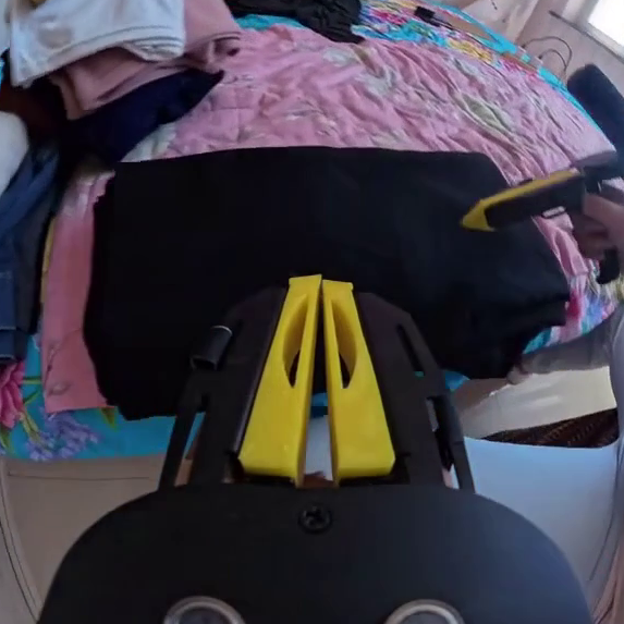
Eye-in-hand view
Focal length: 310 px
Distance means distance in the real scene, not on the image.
distance from the point at <378, 449> to the point at <459, 17> is roughly 82.7 inches
distance from the point at <508, 56> to the point at <480, 94> is roughly 30.6 inches
distance from the point at <503, 135> to the point at <367, 56> is roughly 14.5 inches
